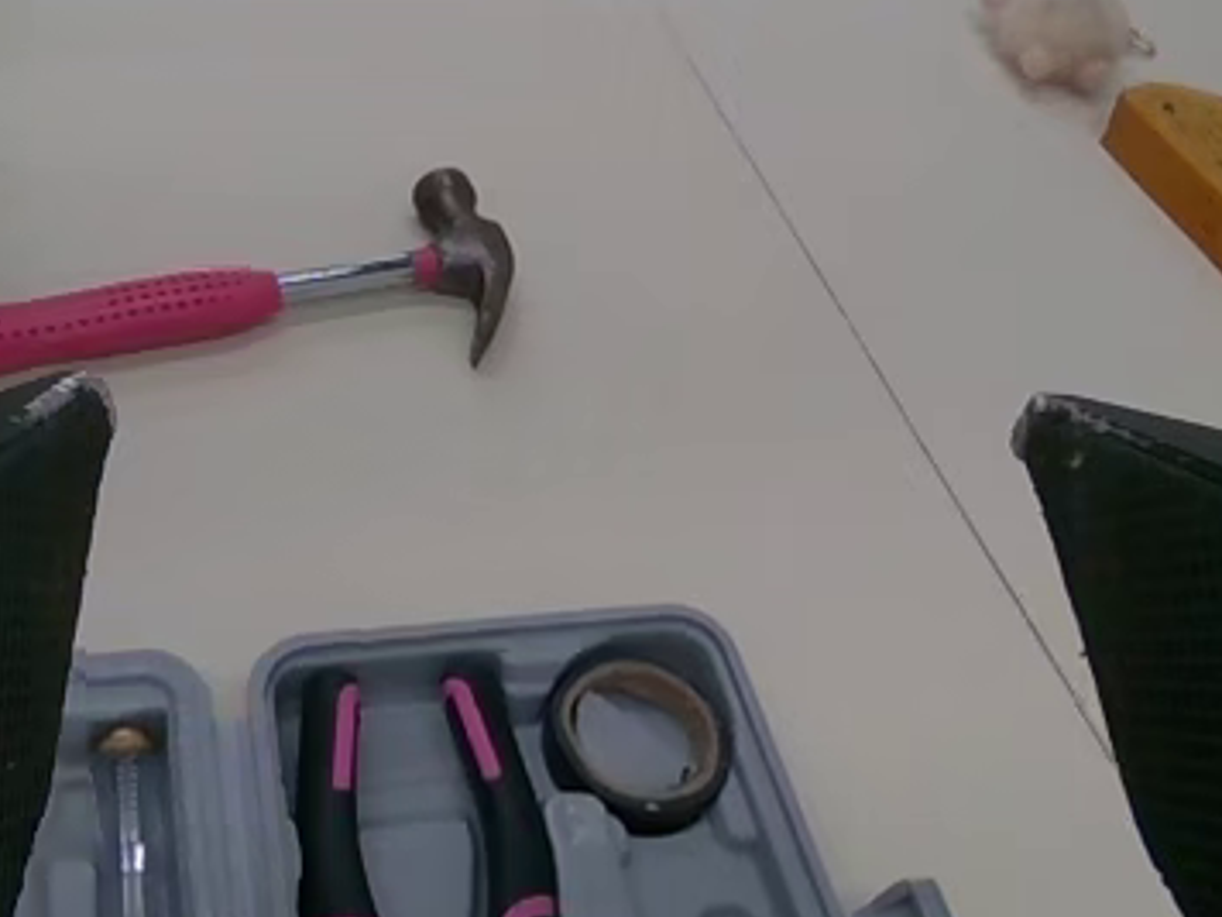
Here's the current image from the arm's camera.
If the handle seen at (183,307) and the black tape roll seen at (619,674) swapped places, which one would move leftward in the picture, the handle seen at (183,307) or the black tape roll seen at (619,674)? the black tape roll
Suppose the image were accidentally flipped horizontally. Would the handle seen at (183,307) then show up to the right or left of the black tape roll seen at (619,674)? right
